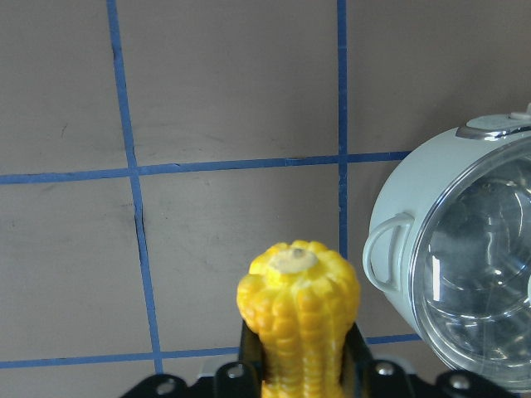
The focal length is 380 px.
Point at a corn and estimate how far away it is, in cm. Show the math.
Pixel: (297, 296)
Opposite edges: (243, 319), (354, 319)
Apparent span = 354 - 243 = 111 px
True span ≈ 4.0 cm
Depth = focal length * true span / apparent span = 380 * 4.0 / 111 = 13.7 cm
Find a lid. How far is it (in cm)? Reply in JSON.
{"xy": [470, 269], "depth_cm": 42.5}
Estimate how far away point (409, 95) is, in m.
0.430
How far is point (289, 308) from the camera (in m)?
0.126
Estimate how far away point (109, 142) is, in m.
0.429
